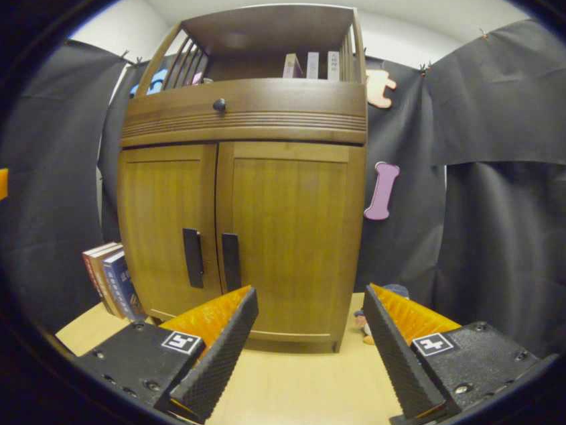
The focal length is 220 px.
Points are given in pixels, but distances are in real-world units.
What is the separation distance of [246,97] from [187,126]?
134 millimetres

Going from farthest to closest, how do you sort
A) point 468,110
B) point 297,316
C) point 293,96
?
1. point 468,110
2. point 297,316
3. point 293,96

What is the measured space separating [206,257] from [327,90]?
442mm

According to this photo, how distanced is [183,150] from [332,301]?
465 mm

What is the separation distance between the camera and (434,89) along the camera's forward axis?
2.454ft

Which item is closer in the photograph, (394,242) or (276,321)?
(276,321)

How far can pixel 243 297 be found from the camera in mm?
132

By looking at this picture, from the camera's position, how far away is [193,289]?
17.09 inches

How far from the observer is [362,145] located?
0.355m

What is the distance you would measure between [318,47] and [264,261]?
84.2cm

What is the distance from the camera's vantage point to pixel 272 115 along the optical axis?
356mm

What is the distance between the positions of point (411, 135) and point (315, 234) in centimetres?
89.0

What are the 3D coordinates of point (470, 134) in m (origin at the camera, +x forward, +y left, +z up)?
(0.574, -0.768, 0.371)

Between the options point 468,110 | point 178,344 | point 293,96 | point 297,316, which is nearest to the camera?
point 178,344

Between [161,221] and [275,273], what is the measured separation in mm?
273

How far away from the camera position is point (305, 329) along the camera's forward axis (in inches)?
17.06

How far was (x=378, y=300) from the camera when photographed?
115 mm

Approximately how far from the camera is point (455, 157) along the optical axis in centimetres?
69.4

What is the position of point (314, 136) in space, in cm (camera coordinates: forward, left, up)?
(35.5, -5.3, 15.3)

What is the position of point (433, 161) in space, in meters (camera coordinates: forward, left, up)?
(0.855, -0.752, 0.290)

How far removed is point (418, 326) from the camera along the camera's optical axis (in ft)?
0.251

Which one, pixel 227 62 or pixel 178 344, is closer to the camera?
pixel 178 344

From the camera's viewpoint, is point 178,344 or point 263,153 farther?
point 263,153
